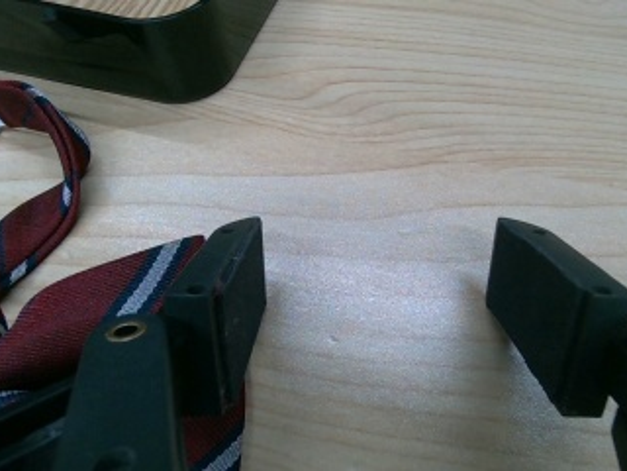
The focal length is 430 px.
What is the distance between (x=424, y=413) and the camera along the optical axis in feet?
0.31

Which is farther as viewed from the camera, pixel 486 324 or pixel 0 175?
pixel 0 175

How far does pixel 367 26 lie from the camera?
0.16 meters

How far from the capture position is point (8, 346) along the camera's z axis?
0.287 ft

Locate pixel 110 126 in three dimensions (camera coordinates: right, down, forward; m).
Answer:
(-0.064, -0.035, 0.140)

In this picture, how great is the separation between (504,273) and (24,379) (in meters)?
0.10

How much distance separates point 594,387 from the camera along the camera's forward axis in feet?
0.22

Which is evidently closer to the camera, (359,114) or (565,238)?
(565,238)

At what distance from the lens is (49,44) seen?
134 mm

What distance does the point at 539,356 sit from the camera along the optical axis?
73 mm

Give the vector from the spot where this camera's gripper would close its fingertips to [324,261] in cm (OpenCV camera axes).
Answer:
(-1.3, 0.1, 0.1)

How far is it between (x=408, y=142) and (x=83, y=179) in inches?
3.86

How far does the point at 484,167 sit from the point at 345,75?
0.06 m

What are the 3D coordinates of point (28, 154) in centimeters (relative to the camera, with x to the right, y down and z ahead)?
(-8.7, -2.5, 13.6)

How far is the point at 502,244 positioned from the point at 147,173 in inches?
3.96

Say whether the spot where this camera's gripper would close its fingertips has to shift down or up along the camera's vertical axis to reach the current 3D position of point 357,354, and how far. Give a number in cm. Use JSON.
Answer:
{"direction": "down", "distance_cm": 2.2}

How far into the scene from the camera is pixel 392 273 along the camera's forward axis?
0.11 m

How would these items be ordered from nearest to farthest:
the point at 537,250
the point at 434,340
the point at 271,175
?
the point at 537,250
the point at 434,340
the point at 271,175

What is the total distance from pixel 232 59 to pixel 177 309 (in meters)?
0.10

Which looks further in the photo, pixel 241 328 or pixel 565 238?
pixel 565 238

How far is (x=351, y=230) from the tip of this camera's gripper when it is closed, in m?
0.01

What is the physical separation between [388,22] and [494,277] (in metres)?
0.11

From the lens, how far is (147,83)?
13.6 cm

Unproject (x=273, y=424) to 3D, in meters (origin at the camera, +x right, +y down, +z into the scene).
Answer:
(-0.009, 0.042, 0.095)

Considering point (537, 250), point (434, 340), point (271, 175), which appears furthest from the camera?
point (271, 175)

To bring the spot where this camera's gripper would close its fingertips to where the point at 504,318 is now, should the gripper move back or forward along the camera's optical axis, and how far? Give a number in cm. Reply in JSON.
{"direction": "back", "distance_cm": 2.3}

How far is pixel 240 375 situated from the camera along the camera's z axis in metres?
0.08
